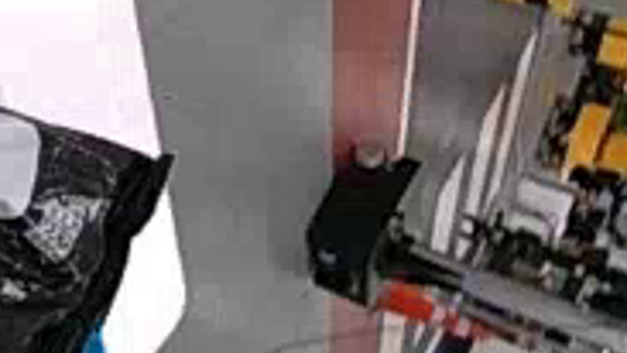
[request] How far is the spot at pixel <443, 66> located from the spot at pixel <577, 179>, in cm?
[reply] ~593.7 cm
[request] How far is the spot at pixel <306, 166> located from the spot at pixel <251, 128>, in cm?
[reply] ~61.1 cm
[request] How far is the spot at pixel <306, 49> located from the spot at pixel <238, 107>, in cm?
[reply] ~47.4 cm
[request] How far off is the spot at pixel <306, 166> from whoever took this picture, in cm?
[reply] ~316.2 cm
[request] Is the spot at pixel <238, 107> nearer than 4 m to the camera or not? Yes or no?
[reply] yes
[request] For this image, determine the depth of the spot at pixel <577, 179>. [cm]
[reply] ~993.8 cm
